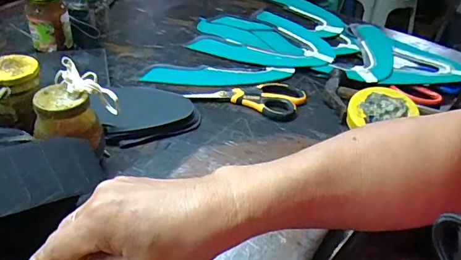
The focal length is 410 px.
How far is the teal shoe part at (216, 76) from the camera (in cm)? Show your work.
Edges: (141, 71), (290, 76)
Physical size ≈ 24.1 cm
Size in pixels = sqrt((290 - 141)^2 + (76 - 71)^2) = 149 px
Distance = focal length * physical size / size in pixels = 410 * 24.1 / 149 = 66.3 cm
